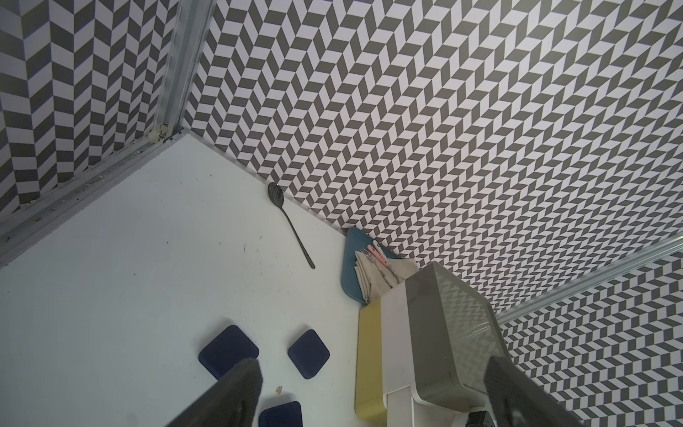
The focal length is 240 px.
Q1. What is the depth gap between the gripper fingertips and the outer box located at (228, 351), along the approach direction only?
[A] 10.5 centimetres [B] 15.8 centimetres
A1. B

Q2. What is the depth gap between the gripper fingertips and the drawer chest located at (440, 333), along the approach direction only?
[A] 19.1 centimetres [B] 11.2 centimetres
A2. A

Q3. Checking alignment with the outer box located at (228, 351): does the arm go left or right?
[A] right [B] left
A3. B

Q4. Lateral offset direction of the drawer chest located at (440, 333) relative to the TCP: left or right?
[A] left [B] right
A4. B

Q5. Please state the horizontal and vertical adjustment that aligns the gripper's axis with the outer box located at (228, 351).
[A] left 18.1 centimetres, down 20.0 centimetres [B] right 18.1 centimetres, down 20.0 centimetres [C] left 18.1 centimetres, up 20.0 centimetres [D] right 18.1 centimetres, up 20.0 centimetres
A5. A

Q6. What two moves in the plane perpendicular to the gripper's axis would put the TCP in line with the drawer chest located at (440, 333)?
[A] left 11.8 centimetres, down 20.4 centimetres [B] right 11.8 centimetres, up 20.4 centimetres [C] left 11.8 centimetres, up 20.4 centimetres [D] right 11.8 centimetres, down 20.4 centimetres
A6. D

